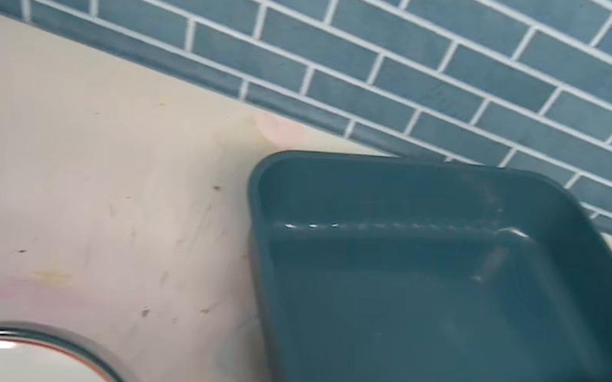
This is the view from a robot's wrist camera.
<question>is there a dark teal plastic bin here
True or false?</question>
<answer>true</answer>
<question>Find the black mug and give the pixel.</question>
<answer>I can't find the black mug in this picture.</answer>
